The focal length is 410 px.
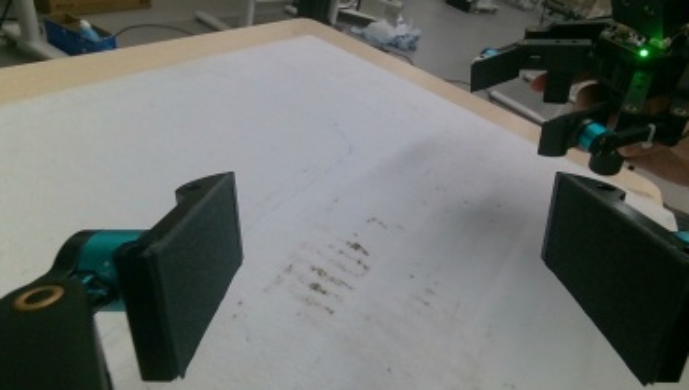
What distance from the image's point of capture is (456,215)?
0.33 metres

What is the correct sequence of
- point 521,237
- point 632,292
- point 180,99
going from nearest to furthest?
point 632,292, point 521,237, point 180,99

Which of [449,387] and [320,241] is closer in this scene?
[449,387]

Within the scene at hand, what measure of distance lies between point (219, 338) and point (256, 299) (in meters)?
0.03

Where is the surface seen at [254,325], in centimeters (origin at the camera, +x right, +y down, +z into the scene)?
(-4.6, 6.7, 21.1)

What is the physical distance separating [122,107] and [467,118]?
14.43 inches

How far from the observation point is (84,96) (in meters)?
0.33

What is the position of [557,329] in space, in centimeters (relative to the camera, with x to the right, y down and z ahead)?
(13.8, 8.7, 25.8)

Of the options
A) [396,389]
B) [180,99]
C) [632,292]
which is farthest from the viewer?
[180,99]

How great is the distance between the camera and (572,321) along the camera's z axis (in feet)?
0.88

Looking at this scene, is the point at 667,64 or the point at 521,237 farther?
the point at 521,237

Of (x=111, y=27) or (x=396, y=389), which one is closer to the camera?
(x=396, y=389)

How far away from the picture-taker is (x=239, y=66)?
441 millimetres

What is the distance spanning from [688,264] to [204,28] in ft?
8.06

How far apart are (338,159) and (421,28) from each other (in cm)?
320.9

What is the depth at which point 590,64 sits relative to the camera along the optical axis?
27.5 cm

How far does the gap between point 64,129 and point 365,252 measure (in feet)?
0.76

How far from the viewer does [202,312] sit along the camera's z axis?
3.18 inches

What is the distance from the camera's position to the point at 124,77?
14.34 inches

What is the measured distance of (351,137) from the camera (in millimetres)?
383

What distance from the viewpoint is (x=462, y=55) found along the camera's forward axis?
291.9 centimetres

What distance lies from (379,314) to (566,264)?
0.15 meters

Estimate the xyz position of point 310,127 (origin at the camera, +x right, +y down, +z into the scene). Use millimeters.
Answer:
(-31, -63, 378)
